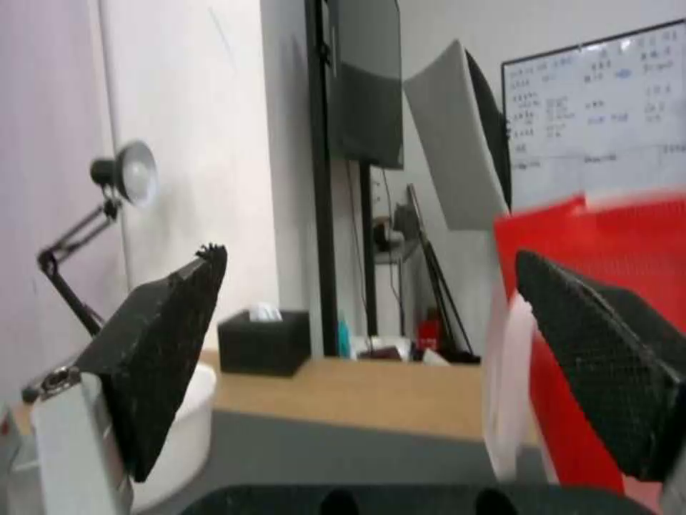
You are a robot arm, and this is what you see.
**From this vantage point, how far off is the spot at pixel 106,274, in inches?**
Approximately 42.6 in.

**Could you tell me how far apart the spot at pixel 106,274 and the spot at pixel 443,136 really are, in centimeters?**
Approximately 154.6 cm.

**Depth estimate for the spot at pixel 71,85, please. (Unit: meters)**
Approximately 1.074 m.

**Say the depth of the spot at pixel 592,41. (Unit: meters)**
Approximately 2.350 m.

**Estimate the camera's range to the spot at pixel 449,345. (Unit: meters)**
Approximately 2.827 m.

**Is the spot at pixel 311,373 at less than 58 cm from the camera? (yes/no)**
No.

